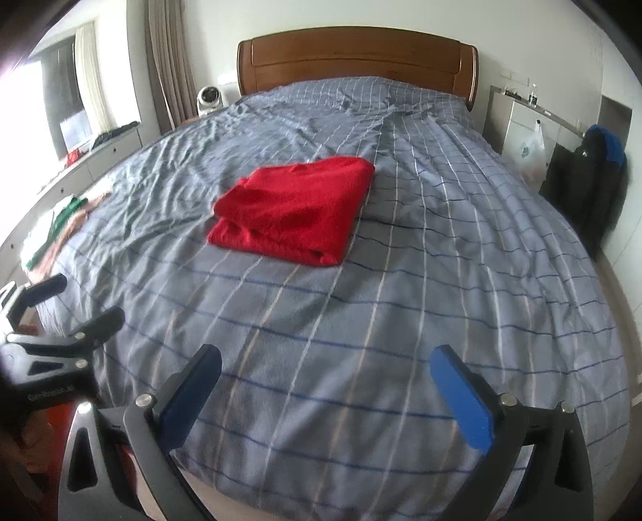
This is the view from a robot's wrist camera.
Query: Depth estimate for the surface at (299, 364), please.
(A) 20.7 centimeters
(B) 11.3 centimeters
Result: A
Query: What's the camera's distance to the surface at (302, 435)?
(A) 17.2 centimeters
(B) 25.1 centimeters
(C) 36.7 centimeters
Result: A
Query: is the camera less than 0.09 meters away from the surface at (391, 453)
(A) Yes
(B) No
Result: B
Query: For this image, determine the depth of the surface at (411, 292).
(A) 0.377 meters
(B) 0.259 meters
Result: B
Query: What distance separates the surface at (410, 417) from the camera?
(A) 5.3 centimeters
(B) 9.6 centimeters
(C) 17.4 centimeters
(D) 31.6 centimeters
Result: C
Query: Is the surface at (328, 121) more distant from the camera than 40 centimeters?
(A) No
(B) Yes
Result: B
